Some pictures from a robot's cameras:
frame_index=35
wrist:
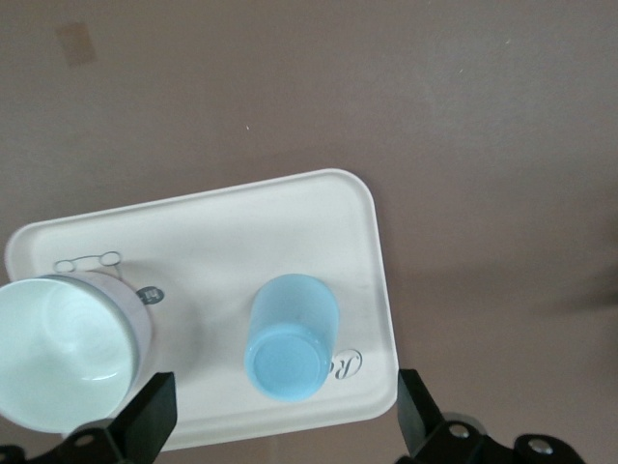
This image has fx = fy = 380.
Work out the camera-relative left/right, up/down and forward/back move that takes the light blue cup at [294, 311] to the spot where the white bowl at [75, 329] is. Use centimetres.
18.4cm left / 2.5cm down / 5.0cm forward
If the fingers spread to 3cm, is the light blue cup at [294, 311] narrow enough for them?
no
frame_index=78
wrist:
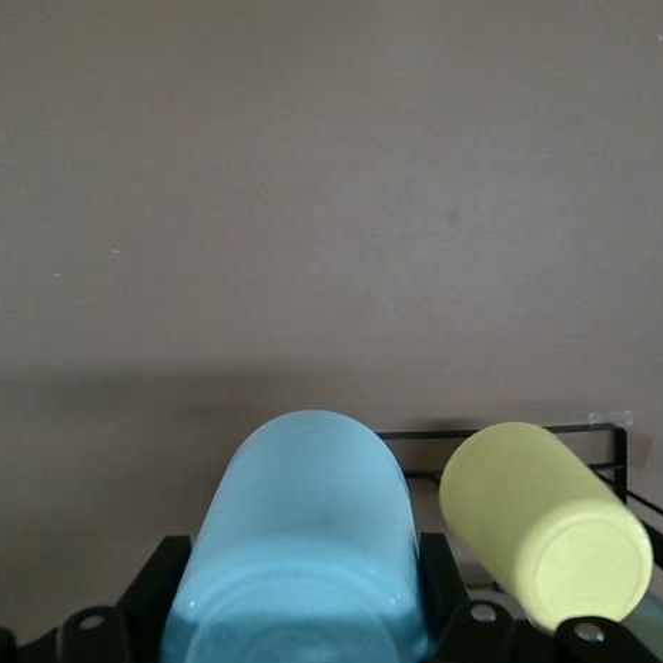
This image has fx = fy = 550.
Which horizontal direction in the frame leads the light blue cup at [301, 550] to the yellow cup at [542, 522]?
right
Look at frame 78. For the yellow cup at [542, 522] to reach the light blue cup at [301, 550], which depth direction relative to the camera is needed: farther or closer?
closer
